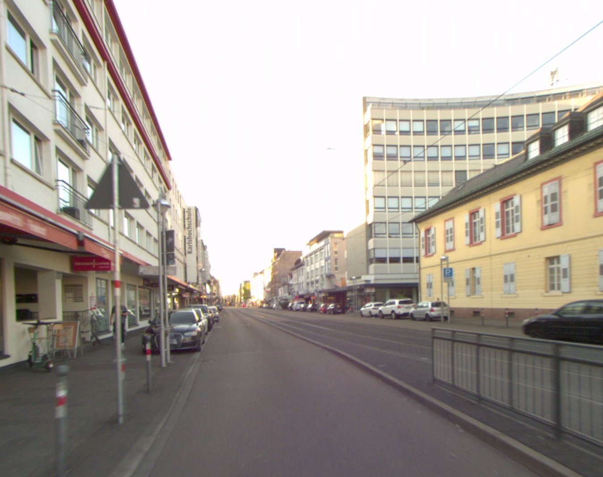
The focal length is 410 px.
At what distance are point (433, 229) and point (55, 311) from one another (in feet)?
99.2

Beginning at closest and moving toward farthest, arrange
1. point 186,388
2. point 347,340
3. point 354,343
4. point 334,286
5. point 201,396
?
point 201,396
point 186,388
point 354,343
point 347,340
point 334,286

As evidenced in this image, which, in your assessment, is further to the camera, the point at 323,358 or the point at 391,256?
the point at 391,256

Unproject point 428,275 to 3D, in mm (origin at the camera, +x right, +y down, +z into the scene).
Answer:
(11435, 3444, 36440)

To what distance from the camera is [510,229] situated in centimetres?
2718

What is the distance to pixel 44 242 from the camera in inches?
246

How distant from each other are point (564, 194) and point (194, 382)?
22.1 meters

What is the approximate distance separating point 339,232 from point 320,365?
222 feet

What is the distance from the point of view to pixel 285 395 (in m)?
7.01

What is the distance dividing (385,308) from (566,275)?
16.0 m

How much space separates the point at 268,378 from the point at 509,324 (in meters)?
18.8

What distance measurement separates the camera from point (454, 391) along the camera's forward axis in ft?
18.4

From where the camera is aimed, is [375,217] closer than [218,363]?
No

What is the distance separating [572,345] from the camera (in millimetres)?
13111

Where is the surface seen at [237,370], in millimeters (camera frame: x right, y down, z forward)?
(-1619, 3342, 9890)

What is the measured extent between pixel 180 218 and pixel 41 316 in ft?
127

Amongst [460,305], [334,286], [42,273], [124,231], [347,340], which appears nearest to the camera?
[42,273]

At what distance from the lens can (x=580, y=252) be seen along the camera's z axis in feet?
68.7

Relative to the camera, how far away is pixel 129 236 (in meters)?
24.0

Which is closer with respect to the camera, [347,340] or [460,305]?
[347,340]

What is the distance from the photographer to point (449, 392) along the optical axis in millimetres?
5808

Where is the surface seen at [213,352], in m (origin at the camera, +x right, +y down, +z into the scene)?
(-3.16, 4.09, 14.20)

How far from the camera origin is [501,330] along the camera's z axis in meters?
20.1
